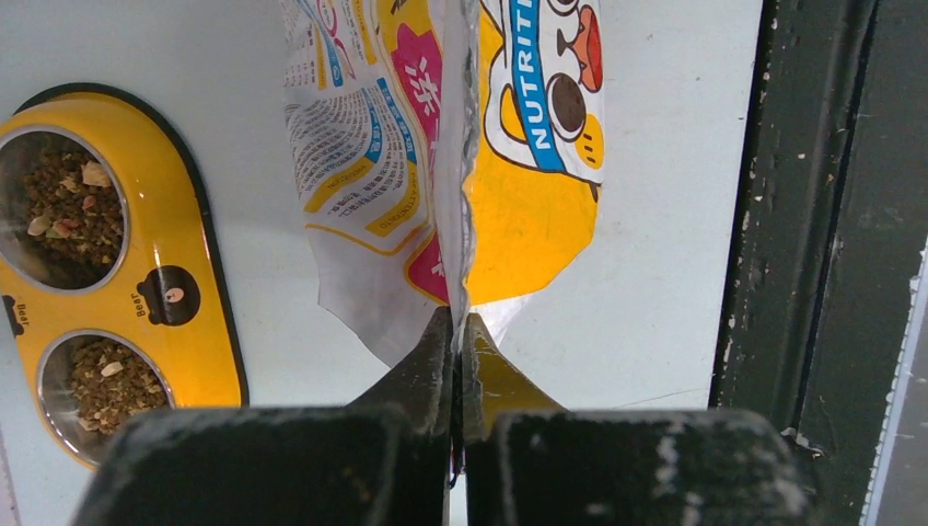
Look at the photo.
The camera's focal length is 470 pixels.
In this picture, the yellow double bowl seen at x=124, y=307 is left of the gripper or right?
left
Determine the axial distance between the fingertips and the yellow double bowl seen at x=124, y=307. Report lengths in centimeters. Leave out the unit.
14.0
